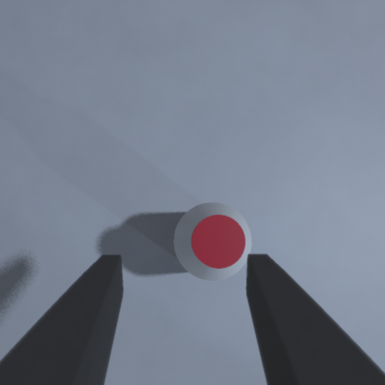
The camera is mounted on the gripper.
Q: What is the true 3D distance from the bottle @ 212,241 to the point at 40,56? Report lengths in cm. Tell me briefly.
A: Roughly 25.4cm in a straight line.
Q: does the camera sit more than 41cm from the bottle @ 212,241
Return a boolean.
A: false
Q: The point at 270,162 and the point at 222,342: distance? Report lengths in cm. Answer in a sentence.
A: It's about 15.9cm.
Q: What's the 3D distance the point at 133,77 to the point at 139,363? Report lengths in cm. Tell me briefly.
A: Looks like 24.7cm.
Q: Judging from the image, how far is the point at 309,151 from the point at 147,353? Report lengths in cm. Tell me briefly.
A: Best guess: 22.3cm.
